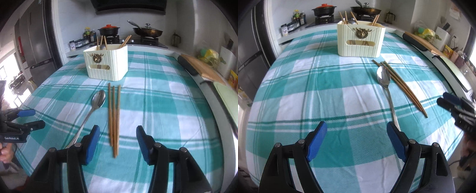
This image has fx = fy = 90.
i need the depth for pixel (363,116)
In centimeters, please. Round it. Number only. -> 19
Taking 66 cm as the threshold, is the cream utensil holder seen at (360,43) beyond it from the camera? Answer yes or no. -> no
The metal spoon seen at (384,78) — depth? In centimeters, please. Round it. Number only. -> 24
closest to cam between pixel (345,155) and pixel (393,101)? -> pixel (345,155)
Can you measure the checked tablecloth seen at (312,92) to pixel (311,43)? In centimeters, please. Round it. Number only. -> 36
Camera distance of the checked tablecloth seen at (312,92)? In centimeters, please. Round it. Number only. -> 21
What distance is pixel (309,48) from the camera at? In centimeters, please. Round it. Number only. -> 36
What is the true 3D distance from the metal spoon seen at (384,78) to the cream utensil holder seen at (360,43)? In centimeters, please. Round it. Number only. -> 15
